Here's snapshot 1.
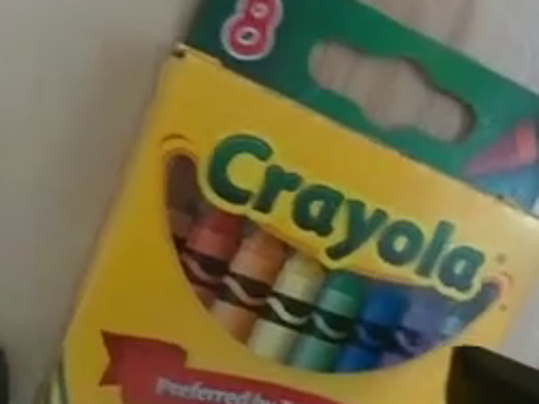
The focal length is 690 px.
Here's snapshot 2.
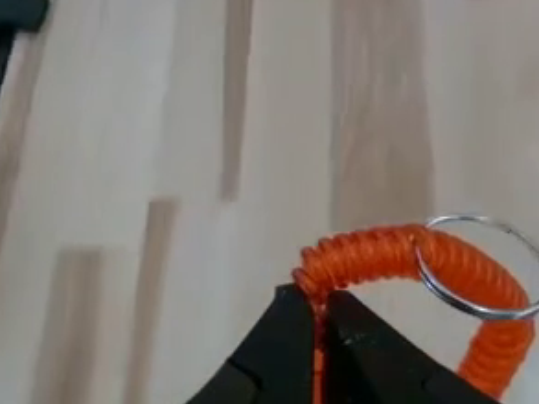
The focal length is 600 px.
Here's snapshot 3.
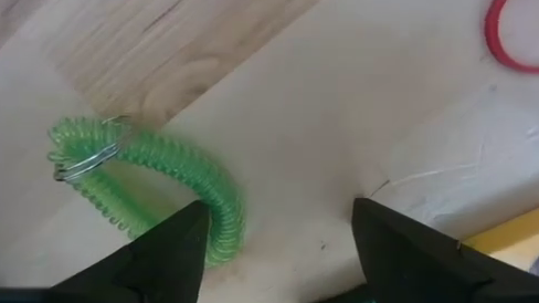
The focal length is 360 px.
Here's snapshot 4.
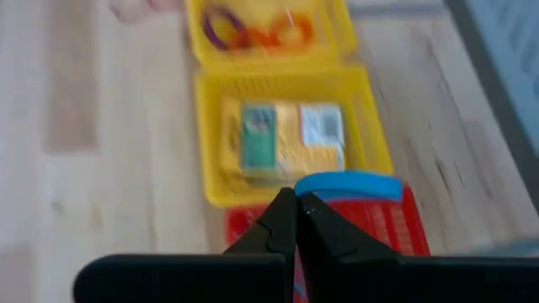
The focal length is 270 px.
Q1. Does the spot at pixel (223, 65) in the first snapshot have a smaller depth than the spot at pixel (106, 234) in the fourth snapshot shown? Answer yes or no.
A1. Yes

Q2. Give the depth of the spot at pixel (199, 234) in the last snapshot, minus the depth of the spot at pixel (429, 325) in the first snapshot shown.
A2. 12.8 centimeters

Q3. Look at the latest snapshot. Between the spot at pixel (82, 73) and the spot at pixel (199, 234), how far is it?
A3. 20.0 centimeters

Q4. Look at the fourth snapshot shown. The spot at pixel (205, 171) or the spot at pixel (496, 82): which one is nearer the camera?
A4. The spot at pixel (496, 82)

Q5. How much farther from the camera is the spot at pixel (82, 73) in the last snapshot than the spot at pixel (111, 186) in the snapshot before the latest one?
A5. 16.8 centimeters

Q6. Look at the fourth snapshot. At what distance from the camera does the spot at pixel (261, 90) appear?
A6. 26.1 centimeters

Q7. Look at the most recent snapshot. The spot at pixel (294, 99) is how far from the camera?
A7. 28.1 centimeters

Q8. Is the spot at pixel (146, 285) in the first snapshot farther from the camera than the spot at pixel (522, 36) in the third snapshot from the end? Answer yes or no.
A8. No

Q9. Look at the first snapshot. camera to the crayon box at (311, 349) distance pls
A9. 10.8 centimeters

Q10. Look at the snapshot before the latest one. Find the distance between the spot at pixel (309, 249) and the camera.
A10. 11.5 centimeters

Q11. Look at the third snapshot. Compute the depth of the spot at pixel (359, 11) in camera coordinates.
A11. 9.0 centimeters

